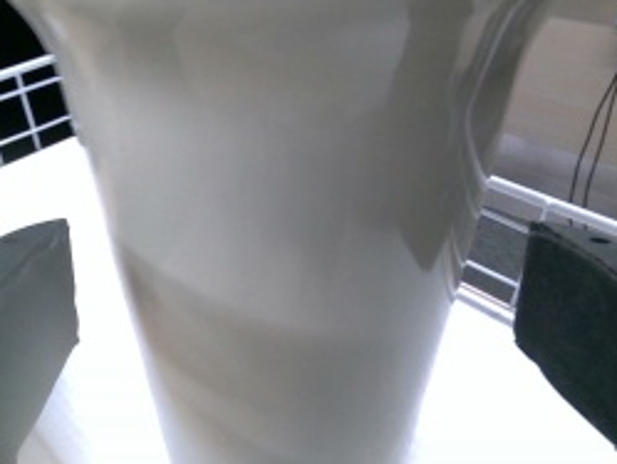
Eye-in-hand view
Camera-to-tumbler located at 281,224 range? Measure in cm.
8.8 cm.

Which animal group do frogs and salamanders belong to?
Frogs and salamanders are amphibians.

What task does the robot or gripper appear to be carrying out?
The gripper appears to be positioned to grasp a pale cup-like object between its jaws.

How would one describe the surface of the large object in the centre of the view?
It has a smooth, glossy, pale surface with soft reflections and shadows.

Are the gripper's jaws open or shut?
The jaws are open.

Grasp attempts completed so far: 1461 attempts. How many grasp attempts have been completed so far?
1461 attempts

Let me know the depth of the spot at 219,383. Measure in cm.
11.3 cm.

